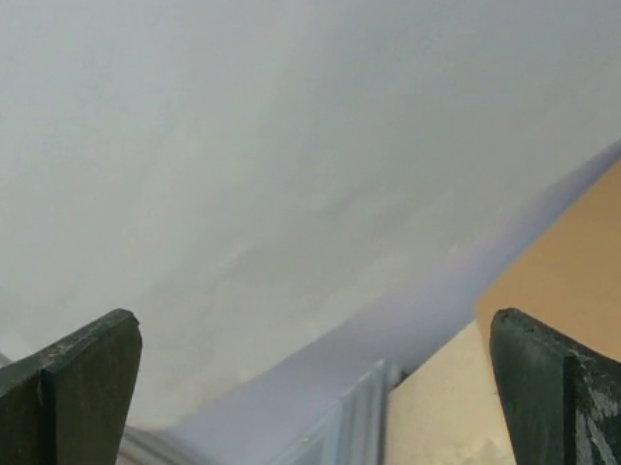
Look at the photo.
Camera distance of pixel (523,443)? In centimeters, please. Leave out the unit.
12.4
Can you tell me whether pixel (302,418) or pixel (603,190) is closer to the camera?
pixel (603,190)
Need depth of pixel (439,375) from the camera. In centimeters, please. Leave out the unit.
53.6
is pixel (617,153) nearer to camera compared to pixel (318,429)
yes
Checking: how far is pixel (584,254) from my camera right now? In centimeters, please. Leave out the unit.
45.7
